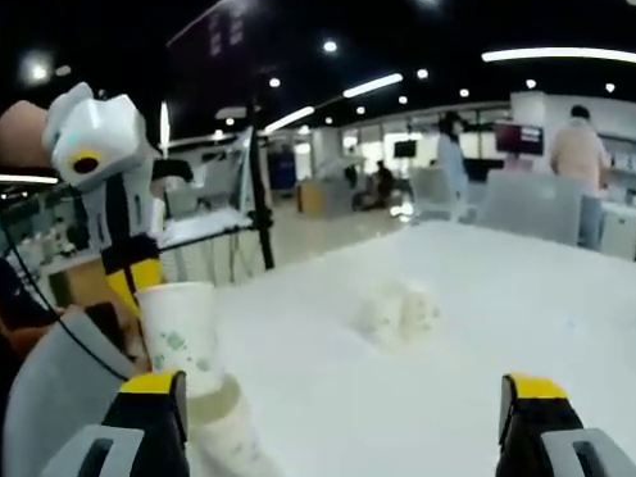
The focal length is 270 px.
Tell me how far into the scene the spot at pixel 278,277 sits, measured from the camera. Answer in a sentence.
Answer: The camera is 27.9 in from the spot at pixel 278,277.
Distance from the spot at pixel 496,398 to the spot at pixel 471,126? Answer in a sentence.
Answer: I'd say 241.6 in.
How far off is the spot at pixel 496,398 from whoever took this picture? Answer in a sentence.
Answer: The depth is 9.2 in.
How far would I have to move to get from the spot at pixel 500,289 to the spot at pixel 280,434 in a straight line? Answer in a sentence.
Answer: It comes to 20.6 in.
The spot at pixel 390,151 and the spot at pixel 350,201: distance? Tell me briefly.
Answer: 57.6 in
